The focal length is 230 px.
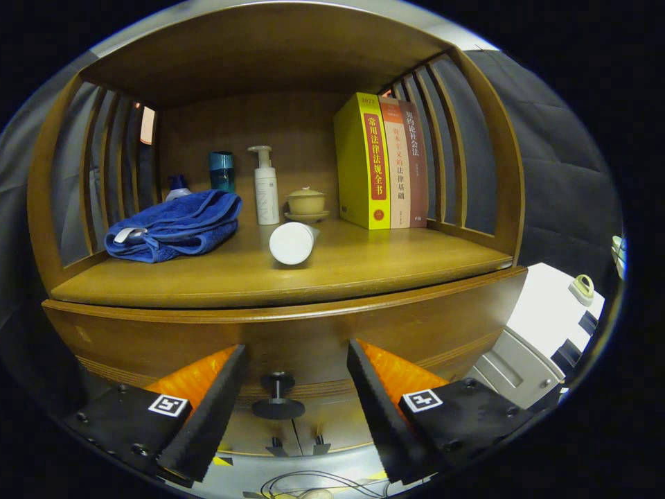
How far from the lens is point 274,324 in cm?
12.9

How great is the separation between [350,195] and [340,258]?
0.24 metres

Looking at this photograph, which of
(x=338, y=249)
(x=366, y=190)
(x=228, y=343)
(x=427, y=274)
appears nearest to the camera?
(x=228, y=343)

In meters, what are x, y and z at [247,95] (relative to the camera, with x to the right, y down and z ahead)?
(-0.168, -0.401, 0.369)

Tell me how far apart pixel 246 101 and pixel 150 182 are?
29.9 centimetres

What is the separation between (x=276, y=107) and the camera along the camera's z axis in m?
0.39

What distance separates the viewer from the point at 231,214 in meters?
0.29

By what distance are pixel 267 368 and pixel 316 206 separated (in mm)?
339

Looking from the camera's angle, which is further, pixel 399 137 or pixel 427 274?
pixel 399 137

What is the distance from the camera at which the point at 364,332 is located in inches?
5.73

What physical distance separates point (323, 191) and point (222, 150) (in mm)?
245

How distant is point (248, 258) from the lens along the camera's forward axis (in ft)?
0.71

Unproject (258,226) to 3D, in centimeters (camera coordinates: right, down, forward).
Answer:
(-14.6, -5.4, 42.9)

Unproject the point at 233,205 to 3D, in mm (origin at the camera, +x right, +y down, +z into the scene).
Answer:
(-139, -74, 297)

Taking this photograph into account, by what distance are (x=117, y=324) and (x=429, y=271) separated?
25.6cm

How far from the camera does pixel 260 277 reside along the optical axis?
0.17 m

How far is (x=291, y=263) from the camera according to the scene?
0.624 ft

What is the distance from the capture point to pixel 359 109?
0.30 metres

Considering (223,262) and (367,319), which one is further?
(223,262)

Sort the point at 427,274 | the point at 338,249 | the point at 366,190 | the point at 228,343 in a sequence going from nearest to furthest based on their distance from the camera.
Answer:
the point at 228,343, the point at 427,274, the point at 338,249, the point at 366,190

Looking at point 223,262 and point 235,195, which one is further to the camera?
point 235,195

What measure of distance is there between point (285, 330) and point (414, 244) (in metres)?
0.19

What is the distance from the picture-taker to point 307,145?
43.8 centimetres
